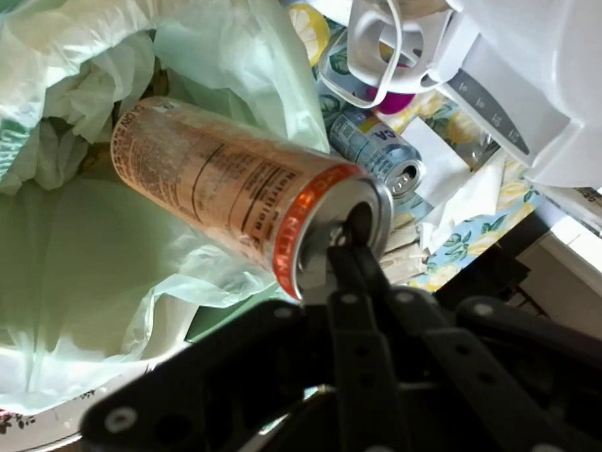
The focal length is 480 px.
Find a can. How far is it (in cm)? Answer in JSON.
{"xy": [365, 140], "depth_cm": 53.8}
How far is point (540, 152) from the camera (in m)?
0.287
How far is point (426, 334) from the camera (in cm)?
10.4
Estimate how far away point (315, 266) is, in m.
0.171
